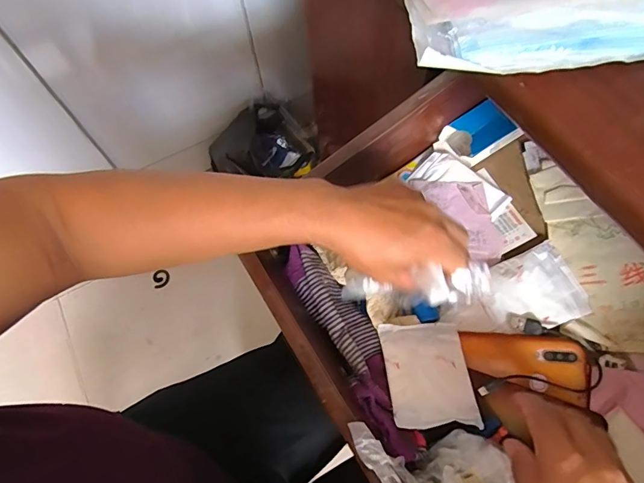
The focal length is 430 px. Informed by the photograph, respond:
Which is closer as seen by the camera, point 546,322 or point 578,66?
point 578,66

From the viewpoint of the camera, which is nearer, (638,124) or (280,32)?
(638,124)

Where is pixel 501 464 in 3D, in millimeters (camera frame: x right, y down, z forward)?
(131, 162, 312)

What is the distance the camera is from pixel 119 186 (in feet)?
0.951

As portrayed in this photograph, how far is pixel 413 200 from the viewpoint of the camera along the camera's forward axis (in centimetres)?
31.7

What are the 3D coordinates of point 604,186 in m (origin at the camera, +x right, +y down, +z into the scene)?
(0.179, -0.035, 0.271)

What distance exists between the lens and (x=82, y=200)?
276 millimetres

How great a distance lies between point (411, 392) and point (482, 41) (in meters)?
0.274

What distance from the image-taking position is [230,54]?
0.856 metres

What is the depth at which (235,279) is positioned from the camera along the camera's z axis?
1.008 metres

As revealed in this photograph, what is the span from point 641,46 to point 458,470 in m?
0.319

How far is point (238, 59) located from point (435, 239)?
709 millimetres

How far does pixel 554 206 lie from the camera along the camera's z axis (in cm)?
41.6

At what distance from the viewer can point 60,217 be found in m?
0.266

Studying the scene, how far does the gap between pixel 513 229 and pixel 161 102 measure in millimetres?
752

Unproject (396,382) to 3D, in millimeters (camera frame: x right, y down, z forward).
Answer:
(64, 120, 367)

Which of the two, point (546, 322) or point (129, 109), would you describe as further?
point (129, 109)

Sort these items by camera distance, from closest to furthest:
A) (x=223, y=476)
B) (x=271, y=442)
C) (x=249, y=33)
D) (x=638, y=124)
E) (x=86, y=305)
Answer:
(x=638, y=124)
(x=223, y=476)
(x=271, y=442)
(x=249, y=33)
(x=86, y=305)

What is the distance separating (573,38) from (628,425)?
1.009 ft

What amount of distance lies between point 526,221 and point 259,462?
14.06 inches

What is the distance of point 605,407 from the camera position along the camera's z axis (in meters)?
0.356

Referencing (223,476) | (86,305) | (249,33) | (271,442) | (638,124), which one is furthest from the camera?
(86,305)

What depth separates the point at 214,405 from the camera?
0.465 meters
